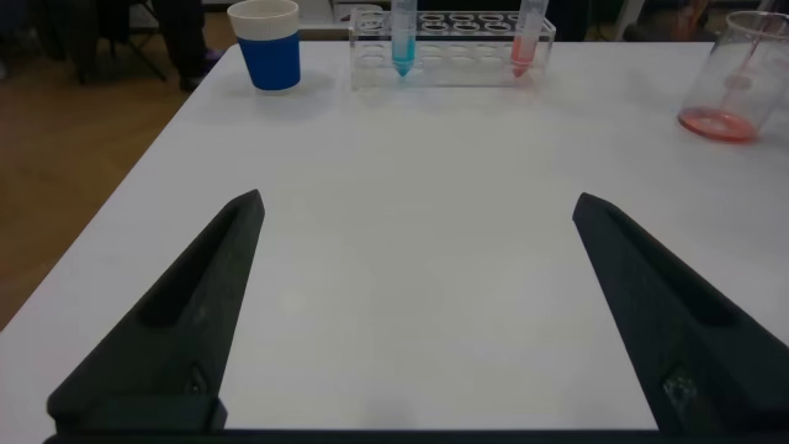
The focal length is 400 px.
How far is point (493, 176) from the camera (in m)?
0.36
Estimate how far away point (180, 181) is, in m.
0.36
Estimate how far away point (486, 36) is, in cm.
47.1
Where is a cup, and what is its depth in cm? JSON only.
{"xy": [264, 19], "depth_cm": 41.1}
